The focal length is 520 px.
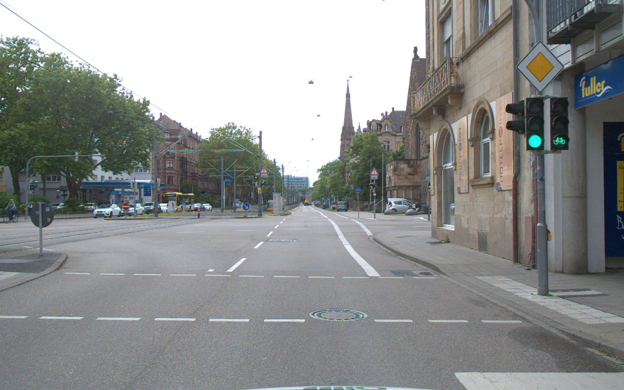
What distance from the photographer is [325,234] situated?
2442 centimetres

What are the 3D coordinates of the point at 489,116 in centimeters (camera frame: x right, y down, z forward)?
(458, -192, 1392)

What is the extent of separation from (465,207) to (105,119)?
65565 millimetres

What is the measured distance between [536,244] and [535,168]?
156cm

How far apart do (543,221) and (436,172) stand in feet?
27.7

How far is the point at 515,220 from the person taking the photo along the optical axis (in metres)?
12.3

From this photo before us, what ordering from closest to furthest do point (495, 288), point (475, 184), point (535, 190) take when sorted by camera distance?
point (495, 288) → point (535, 190) → point (475, 184)

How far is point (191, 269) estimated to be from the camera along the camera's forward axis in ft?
37.6

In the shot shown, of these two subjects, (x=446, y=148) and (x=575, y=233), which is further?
(x=446, y=148)

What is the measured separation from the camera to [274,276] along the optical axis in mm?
10526

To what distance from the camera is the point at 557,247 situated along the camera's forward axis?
10791mm

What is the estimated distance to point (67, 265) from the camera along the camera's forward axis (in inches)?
467

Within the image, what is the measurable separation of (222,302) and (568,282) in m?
6.23

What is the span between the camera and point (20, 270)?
10.4m

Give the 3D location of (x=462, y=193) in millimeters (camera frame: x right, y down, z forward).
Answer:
(4563, 37, 16507)

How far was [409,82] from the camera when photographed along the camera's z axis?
76.7 meters

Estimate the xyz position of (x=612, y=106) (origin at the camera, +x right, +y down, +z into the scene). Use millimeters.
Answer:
(6070, -1671, 10799)

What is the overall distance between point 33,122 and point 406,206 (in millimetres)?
48766

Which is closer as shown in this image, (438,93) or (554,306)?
(554,306)

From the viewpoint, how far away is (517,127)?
8.53 m

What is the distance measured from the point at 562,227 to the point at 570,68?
122 inches

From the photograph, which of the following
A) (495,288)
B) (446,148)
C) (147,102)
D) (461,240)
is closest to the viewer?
(495,288)

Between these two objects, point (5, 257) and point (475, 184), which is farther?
point (475, 184)
